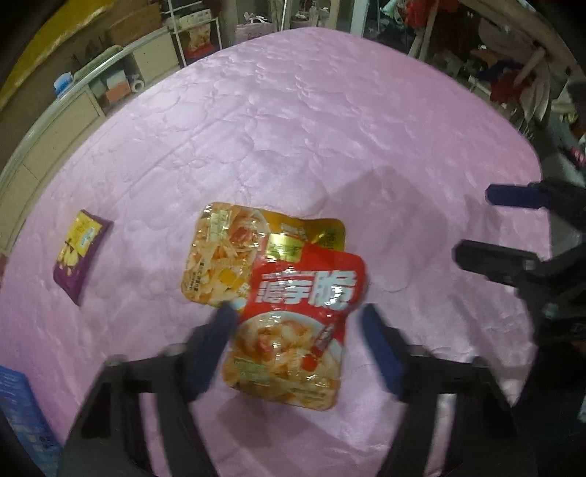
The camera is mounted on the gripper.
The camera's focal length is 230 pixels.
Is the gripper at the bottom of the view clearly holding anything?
No, its dark jaws are open on either side of a food packet, with no clear grip on it.
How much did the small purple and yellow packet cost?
The photo doesn't show its price, so I can't tell.
Measure how far the red packet @ <293, 330> and point <346, 277> are from each other.
39mm
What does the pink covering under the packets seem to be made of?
It seems to be made of quilted fabric.
Which is nearer to the camera, would you say: the red packet @ <293, 330> or the pink quilt @ <311, 128>?
the red packet
How far is the pink quilt @ <311, 128> located from the gold packet @ <223, 253>?
123mm
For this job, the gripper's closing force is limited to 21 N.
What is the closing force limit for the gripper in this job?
21 N
